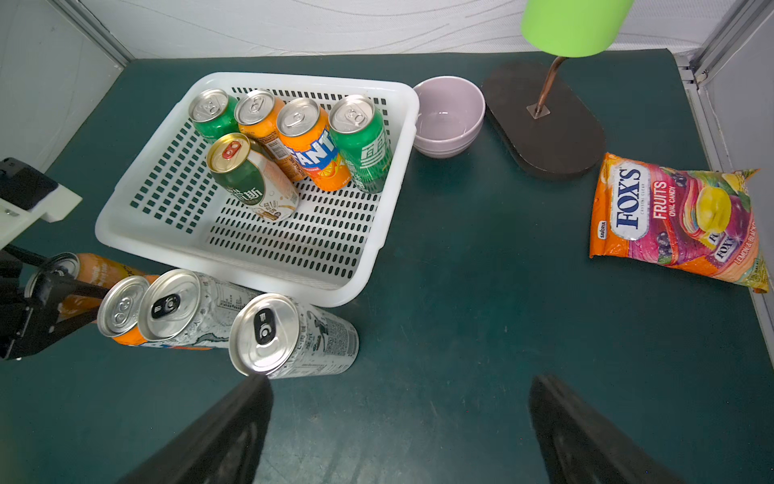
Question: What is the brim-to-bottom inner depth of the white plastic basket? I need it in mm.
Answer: about 110 mm

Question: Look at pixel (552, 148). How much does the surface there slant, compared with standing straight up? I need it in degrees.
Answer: about 88 deg

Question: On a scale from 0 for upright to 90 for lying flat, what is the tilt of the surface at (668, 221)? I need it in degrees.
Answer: about 81 deg

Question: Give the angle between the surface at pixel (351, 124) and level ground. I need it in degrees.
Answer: about 3 deg

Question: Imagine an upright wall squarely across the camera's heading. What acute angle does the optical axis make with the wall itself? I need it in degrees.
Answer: about 27 deg

